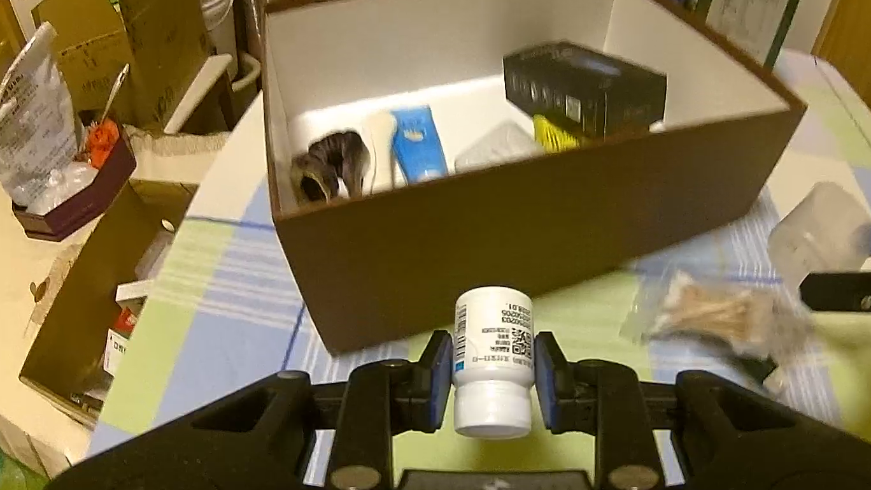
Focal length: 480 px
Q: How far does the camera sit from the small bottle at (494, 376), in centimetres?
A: 13.3 cm
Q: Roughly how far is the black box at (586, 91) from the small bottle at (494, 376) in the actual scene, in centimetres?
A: 26.7 cm
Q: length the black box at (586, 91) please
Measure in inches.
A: 5.8 in
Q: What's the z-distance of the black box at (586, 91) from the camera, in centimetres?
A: 34.6 cm
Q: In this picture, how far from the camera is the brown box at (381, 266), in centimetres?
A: 21.4 cm
